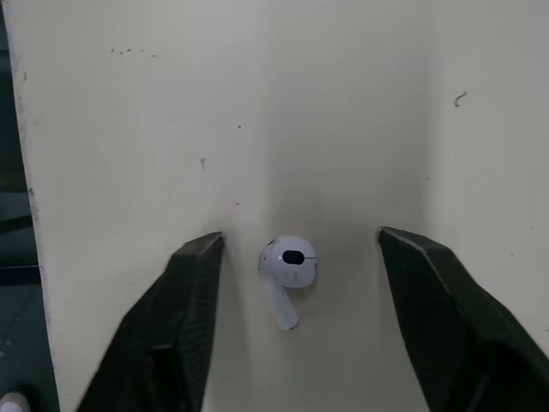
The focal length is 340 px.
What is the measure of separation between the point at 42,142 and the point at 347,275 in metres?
0.100

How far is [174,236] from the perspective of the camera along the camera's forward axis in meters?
0.104

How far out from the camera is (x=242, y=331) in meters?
0.107

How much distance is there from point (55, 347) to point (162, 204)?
0.060 meters

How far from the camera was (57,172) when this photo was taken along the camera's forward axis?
99 millimetres

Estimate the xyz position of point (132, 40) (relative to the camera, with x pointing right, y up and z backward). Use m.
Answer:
(-0.041, 0.047, -0.094)

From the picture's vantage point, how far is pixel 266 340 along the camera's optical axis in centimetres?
10.7

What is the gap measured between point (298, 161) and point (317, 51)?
3.2cm

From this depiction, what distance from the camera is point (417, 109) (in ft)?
0.329

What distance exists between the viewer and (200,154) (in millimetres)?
100

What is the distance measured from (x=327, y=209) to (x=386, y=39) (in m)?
0.052

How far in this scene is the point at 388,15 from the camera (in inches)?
3.75

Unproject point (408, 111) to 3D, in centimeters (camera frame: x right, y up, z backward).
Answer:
(4.0, 2.9, -10.0)

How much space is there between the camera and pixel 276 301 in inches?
4.10

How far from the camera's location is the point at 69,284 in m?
0.105

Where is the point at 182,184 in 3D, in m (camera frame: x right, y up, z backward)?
(-0.029, 0.007, -0.101)

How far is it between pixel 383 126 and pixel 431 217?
0.107ft

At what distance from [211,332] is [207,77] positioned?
7.0cm
